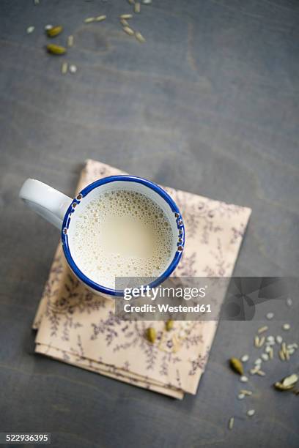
Let me know whether the enamel mug at pixel (x=70, y=206) exceeds 6 inches in width.
Answer:
No
Tell me how far it is between the mug handle at pixel (x=45, y=200) and the creamy white liquid at pixel (x=122, y=238).
Answer:
Around 2.7 inches.
Quick check: width of the creamy white liquid?
Answer:
Roughly 2.9 inches.
Work out how far the enamel mug at pixel (x=70, y=206) is from the camera's viewpoint.
Answer:
About 18.8 inches from the camera.
